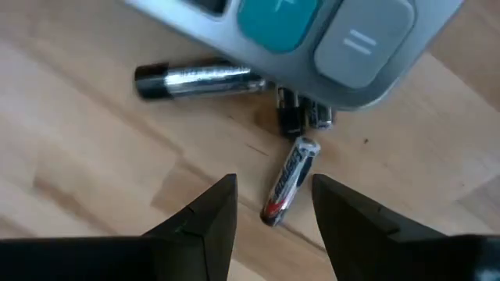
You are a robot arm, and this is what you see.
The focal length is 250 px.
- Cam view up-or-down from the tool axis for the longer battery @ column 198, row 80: Up
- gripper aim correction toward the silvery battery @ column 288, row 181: Right: 0.3 cm / up: 0.5 cm
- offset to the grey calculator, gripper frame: Right: 0.4 cm / up: 5.6 cm / back: 2.9 cm
